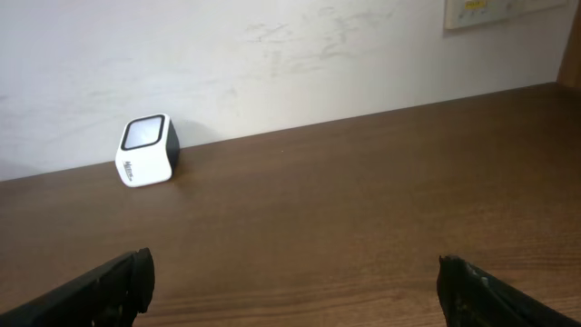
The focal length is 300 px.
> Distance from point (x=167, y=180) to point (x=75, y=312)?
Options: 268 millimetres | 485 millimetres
485 millimetres
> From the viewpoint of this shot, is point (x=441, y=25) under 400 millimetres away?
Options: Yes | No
No
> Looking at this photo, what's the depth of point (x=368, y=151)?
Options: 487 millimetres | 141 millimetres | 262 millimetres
487 millimetres
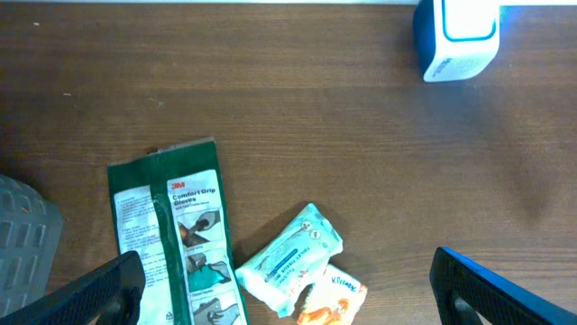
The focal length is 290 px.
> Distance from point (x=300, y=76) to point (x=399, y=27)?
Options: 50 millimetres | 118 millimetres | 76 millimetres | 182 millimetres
182 millimetres
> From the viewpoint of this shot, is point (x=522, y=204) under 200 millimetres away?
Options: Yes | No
No
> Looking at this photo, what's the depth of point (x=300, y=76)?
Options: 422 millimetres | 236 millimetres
422 millimetres
